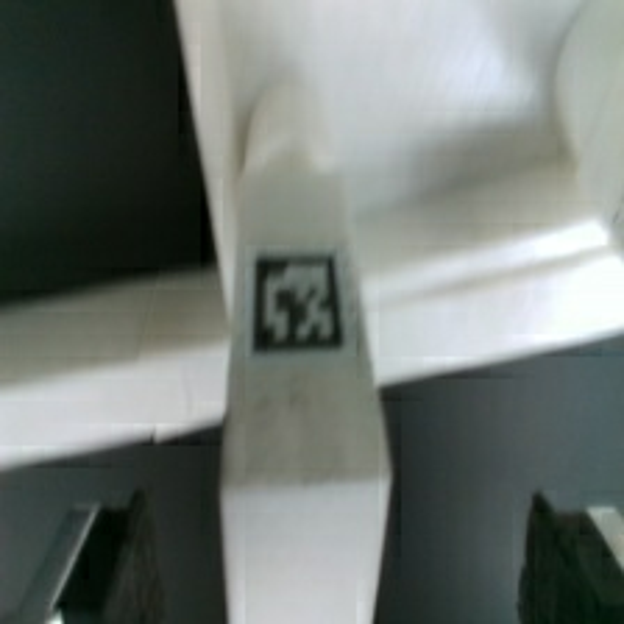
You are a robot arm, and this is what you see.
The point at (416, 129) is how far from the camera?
16.7 cm.

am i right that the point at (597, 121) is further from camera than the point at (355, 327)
Yes.

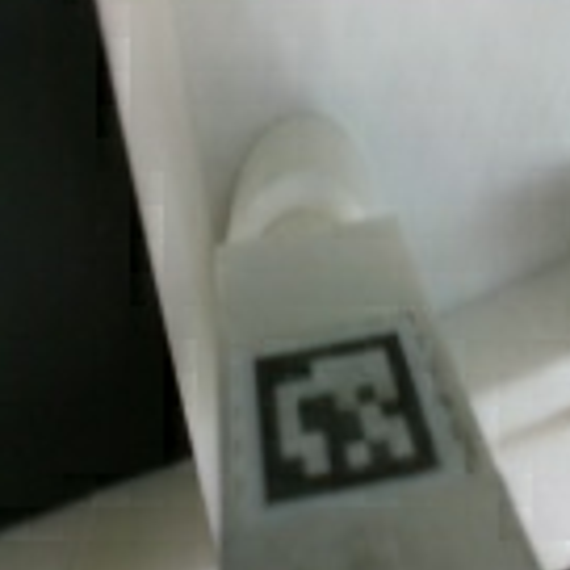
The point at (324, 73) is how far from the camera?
14.4 cm.

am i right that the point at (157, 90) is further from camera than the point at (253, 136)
No.

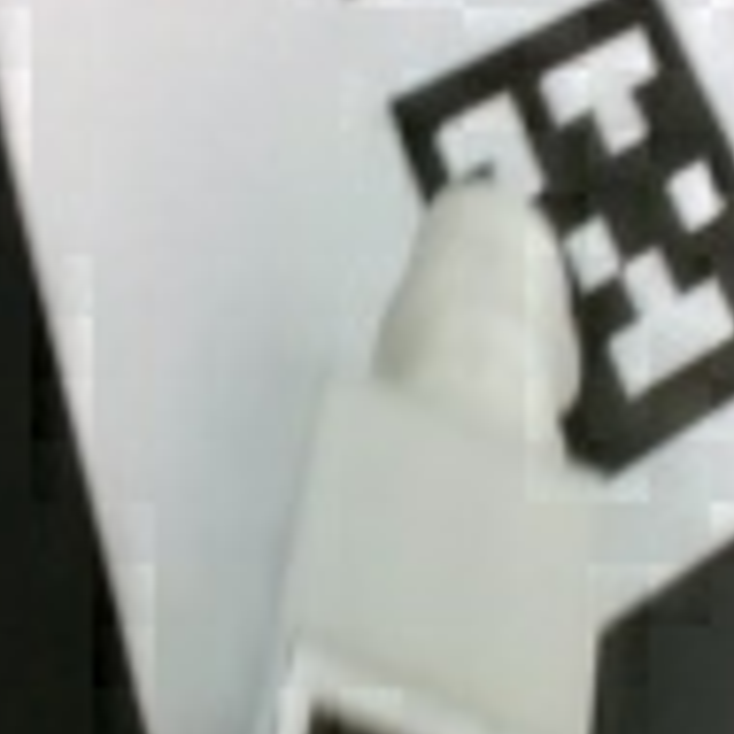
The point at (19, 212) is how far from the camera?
17.4 cm.

